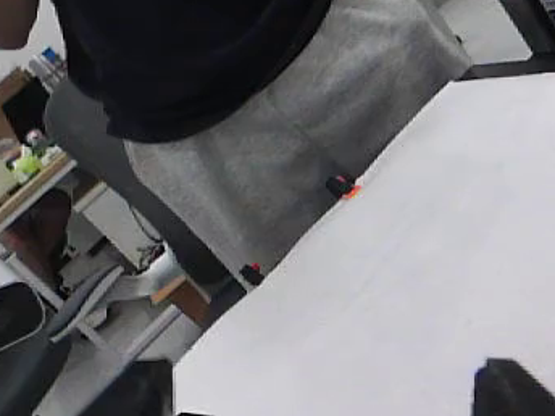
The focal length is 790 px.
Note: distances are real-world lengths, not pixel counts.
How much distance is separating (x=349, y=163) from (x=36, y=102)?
2.685 meters

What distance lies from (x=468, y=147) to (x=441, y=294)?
185 mm

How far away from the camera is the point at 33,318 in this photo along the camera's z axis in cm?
23.5

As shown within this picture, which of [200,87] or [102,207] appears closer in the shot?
[200,87]

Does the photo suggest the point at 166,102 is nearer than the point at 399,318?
No

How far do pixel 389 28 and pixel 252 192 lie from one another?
0.232 metres

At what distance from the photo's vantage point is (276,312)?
26.98 inches

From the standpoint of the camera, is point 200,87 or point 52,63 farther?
point 52,63

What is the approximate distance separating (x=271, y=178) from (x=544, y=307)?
45.5cm

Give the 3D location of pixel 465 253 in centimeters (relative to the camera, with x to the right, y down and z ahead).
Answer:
(13.1, 3.2, 54.7)

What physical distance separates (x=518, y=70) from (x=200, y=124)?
333 mm

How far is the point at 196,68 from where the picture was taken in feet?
2.694

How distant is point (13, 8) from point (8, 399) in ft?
5.564

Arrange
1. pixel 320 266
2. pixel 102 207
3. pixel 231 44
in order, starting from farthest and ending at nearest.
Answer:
pixel 102 207 > pixel 231 44 > pixel 320 266

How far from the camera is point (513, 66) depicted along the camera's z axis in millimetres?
741

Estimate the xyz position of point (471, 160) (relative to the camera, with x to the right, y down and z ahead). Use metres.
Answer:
(0.161, -0.039, 0.649)

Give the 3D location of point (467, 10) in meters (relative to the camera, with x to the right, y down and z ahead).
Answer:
(0.744, -0.776, 3.063)

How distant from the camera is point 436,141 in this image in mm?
726

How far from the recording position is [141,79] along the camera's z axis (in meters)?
0.837

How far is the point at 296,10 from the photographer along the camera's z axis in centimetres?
81.4

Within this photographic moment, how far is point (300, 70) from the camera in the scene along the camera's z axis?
0.833 metres

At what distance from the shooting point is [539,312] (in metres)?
0.448

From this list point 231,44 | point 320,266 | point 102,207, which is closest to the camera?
point 320,266
